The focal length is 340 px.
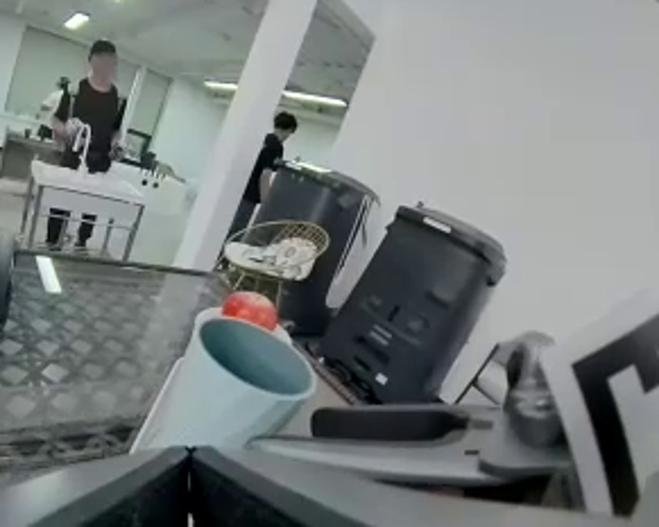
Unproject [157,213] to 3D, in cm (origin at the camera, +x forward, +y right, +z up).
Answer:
(464.1, -248.9, 79.5)

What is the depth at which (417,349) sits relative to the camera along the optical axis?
1.645 metres

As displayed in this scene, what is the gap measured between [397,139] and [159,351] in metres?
2.627

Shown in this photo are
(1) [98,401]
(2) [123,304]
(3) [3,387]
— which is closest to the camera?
(3) [3,387]

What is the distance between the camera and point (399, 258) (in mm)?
1756

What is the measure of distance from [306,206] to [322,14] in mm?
2400

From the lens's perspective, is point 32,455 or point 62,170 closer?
point 32,455

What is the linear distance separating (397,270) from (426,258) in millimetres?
151

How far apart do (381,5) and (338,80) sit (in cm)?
222.9

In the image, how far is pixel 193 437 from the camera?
0.585ft

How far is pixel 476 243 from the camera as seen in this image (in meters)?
1.573

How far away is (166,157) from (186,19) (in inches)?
110.57

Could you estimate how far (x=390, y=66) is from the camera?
2752 millimetres

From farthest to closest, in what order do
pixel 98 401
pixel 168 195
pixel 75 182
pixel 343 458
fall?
pixel 168 195 → pixel 75 182 → pixel 98 401 → pixel 343 458

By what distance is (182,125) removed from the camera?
588.6 cm

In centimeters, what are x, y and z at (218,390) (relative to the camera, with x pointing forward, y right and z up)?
(16.4, -5.4, -6.6)

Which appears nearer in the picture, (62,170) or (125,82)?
(62,170)

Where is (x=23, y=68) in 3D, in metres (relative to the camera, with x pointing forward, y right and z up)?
(3.578, -4.456, 3.377)

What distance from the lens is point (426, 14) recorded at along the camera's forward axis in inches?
103.28

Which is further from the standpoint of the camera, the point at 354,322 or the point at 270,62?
the point at 270,62

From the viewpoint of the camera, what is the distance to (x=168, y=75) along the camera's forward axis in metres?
5.520

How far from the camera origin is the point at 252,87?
7.170 ft

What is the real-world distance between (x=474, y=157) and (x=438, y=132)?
0.317m
